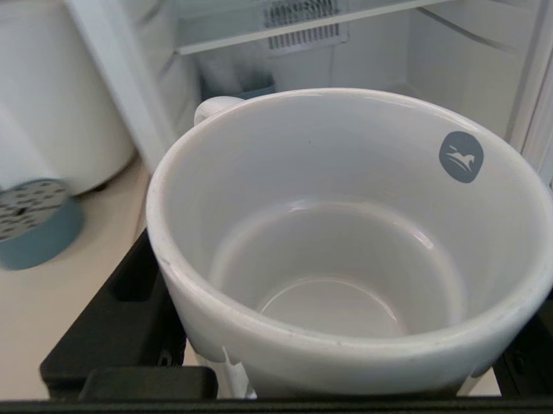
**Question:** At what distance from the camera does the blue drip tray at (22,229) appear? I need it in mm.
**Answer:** 454 millimeters

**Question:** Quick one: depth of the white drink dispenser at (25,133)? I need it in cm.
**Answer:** 47.9 centimeters

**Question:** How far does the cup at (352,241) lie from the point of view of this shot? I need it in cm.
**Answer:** 13.8 centimeters

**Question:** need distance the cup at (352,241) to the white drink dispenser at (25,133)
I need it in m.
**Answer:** 0.495 meters

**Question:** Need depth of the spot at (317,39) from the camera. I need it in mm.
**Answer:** 492 millimeters

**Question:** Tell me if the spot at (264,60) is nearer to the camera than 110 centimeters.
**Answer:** Yes

